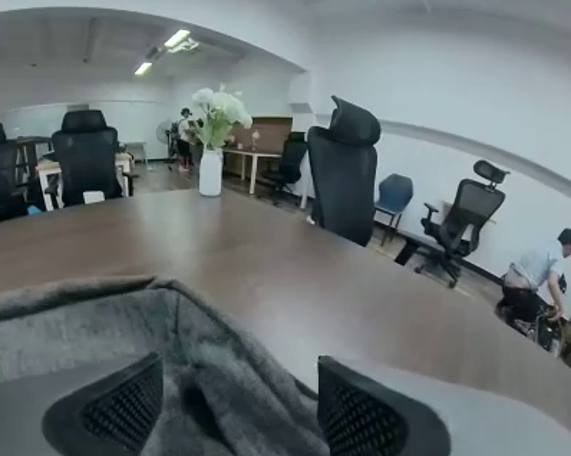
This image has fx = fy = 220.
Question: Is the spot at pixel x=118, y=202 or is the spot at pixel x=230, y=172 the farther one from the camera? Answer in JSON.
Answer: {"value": "spot at pixel x=230, y=172"}

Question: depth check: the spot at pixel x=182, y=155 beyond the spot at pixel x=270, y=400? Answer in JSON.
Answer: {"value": true}

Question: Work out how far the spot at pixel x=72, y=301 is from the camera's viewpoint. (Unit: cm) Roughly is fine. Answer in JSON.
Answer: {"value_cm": 15}

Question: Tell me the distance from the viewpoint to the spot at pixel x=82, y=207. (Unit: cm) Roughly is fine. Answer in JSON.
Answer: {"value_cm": 38}

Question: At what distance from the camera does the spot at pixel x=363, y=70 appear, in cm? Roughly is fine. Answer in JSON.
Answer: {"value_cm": 268}

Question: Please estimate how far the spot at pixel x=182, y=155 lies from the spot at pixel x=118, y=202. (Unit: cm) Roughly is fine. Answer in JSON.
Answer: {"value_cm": 551}

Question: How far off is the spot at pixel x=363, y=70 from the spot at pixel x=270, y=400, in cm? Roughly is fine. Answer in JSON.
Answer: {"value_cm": 359}

